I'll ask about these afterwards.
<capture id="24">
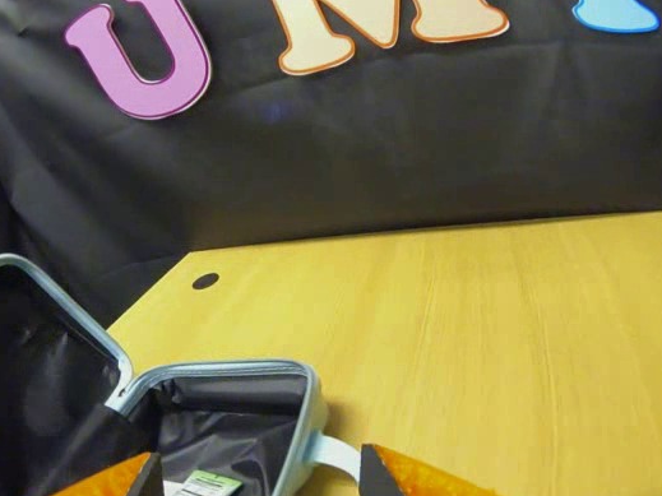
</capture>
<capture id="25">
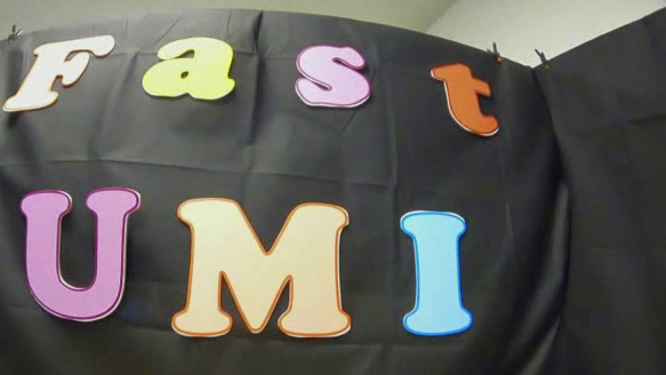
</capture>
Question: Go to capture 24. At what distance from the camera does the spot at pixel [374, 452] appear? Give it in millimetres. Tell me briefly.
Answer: Somewhere near 132 millimeters.

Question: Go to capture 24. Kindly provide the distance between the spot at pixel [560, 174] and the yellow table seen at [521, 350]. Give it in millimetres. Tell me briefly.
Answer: My estimate is 377 millimeters.

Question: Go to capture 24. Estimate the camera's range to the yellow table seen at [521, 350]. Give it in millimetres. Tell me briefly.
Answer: Its depth is about 421 millimeters.

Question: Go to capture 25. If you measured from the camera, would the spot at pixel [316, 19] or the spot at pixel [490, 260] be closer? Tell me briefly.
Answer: Looks like the spot at pixel [490, 260].

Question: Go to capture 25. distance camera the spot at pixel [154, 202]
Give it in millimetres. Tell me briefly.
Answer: I'd estimate 702 millimeters.

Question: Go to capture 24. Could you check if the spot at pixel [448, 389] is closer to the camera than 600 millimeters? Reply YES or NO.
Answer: YES

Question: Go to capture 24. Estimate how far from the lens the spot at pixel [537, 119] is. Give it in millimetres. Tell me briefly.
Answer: 576 millimeters, roughly.

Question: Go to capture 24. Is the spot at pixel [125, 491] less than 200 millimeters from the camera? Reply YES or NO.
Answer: YES

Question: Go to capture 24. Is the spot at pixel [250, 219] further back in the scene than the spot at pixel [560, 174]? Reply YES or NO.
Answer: YES

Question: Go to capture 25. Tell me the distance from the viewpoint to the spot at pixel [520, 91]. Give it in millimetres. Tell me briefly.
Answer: Looks like 1102 millimeters.

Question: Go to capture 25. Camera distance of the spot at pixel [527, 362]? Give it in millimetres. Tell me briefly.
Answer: Estimated at 813 millimeters.

